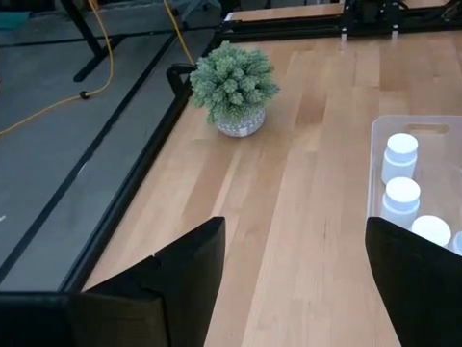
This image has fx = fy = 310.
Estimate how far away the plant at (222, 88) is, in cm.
52.0
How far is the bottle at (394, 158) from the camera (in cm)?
38.8
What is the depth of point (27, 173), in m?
2.169
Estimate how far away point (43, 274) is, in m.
1.590
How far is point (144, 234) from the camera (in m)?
0.480
